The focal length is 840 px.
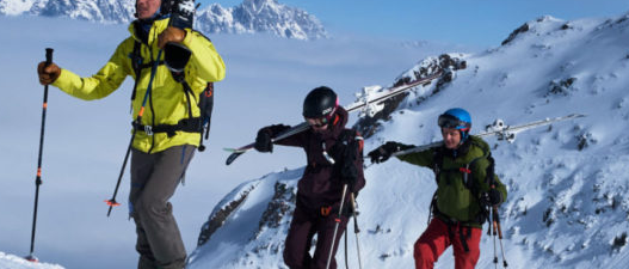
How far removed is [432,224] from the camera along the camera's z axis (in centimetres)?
880

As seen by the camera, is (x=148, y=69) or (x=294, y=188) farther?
(x=294, y=188)

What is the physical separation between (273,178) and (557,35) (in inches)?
652

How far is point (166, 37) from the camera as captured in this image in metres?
6.45

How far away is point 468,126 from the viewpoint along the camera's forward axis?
8.40 metres

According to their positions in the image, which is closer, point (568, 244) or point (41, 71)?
point (41, 71)

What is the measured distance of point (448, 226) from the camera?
8623 mm

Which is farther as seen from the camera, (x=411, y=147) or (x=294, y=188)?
(x=294, y=188)

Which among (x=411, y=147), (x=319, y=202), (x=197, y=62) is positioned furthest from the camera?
(x=411, y=147)

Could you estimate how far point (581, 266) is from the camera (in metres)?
22.6

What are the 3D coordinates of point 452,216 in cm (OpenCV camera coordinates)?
(141, 84, 848)

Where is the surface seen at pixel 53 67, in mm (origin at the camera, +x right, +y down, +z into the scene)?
(-2174, -559, 7121)

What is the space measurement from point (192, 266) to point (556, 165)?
14.7m

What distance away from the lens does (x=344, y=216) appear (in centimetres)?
795

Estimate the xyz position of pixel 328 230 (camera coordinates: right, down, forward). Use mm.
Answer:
(140, 901, 7927)

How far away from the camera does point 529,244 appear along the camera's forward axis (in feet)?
81.4

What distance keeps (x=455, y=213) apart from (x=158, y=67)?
11.1ft

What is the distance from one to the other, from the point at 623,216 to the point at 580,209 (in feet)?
5.10

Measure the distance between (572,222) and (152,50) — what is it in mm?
19994

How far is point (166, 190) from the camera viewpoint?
690 cm

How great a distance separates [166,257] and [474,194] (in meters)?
3.18

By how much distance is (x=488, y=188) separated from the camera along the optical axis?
27.2 ft

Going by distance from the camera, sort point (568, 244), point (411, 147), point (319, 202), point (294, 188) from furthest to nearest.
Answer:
point (294, 188) → point (568, 244) → point (411, 147) → point (319, 202)
